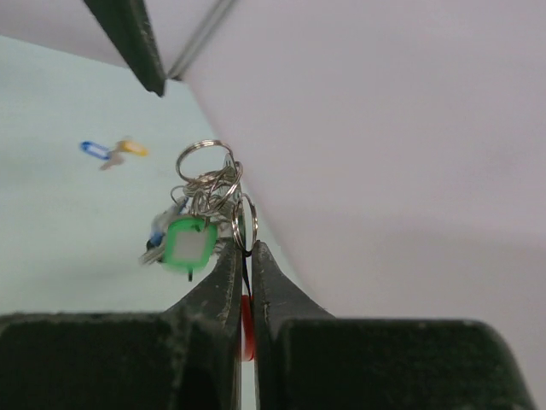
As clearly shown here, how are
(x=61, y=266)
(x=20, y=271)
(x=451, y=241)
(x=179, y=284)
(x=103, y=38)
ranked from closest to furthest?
(x=20, y=271)
(x=61, y=266)
(x=179, y=284)
(x=451, y=241)
(x=103, y=38)

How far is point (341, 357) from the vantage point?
32 mm

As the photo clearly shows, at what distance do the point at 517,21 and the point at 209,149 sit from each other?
577mm

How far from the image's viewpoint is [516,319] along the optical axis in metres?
0.561

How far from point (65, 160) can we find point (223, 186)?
472 millimetres

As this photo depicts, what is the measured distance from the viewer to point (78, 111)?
60.0 centimetres

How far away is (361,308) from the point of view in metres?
0.685

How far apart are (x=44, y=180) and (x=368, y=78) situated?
551mm

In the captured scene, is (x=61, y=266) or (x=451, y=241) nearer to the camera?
(x=61, y=266)

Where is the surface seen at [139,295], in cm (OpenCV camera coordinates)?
(-18.1, 12.3, 48.4)

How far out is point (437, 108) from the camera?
606mm

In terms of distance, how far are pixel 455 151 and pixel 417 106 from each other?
96 millimetres

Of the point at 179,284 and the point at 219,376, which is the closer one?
the point at 219,376

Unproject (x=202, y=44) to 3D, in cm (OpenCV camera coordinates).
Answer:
(-17.3, -39.0, 88.3)

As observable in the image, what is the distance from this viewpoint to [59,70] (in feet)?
2.051

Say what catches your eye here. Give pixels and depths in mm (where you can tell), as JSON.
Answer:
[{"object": "keyring", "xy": [247, 330]}, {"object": "blue tag", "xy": [92, 149], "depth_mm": 574}, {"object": "green-tagged key", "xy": [185, 243]}]

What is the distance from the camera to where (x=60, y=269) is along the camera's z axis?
0.427 meters

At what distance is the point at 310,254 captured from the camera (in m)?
0.749
